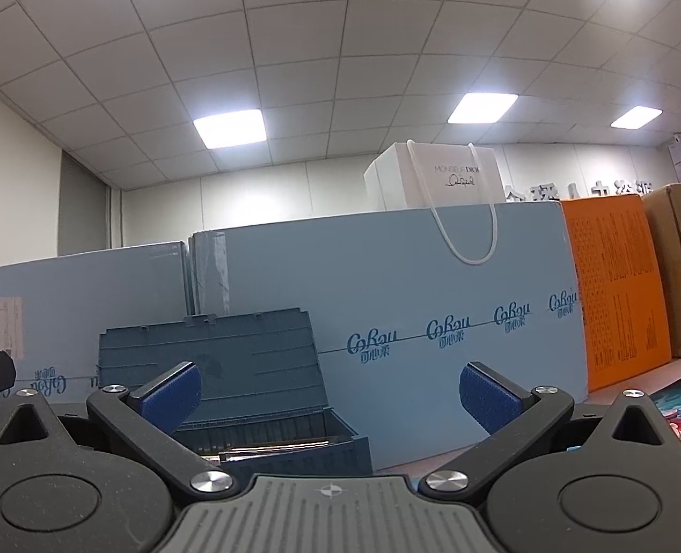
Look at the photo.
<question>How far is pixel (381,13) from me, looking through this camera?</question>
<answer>2.06m</answer>
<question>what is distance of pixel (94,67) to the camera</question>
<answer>1.98m</answer>
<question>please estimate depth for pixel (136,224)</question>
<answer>4.04m</answer>
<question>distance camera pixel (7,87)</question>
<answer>1.78m</answer>
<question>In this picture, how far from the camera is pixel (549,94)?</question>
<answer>3.18m</answer>
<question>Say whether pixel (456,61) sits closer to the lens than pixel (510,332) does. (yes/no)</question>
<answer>no</answer>
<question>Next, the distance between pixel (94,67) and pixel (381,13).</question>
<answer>1.86m</answer>
